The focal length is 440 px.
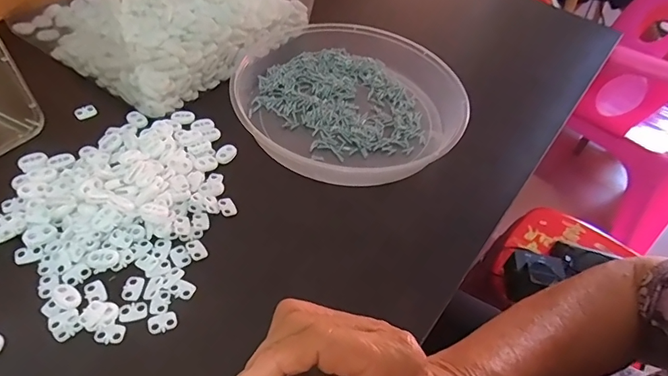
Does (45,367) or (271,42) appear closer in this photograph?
(45,367)

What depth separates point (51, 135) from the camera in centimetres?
40.4

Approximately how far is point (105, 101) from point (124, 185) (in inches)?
5.47

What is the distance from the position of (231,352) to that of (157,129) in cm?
21.6

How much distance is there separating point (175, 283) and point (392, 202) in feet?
0.649

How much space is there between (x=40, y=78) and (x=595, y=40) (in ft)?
2.366

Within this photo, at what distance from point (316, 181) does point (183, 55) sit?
178mm

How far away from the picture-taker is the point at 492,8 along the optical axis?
68.6 cm

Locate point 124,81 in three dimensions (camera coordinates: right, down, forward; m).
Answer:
(-0.199, -0.101, 0.417)

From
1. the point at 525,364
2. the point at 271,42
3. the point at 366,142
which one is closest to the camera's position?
the point at 525,364

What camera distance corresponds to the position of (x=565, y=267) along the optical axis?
28.33 inches

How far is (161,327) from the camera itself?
0.986 feet

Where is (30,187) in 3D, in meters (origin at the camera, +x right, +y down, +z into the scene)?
(-0.246, 0.000, 0.352)

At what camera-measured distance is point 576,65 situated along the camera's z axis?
65.0 centimetres

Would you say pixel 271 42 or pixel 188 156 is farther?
pixel 271 42

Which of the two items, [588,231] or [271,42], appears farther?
[588,231]

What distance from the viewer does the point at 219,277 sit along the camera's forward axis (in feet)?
1.100

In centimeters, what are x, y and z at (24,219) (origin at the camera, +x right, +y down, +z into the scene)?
(-23.9, 2.4, 33.5)

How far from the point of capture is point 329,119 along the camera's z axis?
0.462 meters

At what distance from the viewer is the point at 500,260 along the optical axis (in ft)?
2.510

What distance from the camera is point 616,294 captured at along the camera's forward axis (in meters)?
0.306

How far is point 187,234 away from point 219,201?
41mm

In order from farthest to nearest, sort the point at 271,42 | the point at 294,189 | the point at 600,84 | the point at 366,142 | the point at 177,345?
the point at 600,84, the point at 271,42, the point at 366,142, the point at 294,189, the point at 177,345
